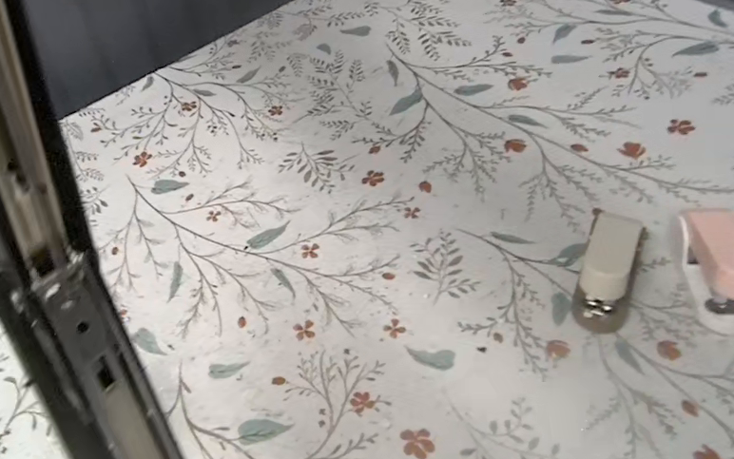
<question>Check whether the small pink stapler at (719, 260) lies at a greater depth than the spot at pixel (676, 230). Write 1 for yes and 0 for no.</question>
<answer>0</answer>
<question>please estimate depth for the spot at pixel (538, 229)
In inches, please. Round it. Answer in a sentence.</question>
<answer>Measured from the camera, the spot at pixel (538, 229) is 17 in away.</answer>
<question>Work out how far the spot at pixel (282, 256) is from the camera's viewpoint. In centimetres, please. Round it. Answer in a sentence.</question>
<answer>The distance between the lens and the spot at pixel (282, 256) is 45 cm.</answer>
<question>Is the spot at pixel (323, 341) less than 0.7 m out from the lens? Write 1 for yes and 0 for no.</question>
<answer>1</answer>
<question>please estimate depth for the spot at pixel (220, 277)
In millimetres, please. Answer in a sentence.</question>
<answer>The depth of the spot at pixel (220, 277) is 438 mm.</answer>
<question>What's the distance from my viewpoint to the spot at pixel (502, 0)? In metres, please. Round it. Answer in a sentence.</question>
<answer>From where the picture was taken, the spot at pixel (502, 0) is about 0.64 m away.</answer>
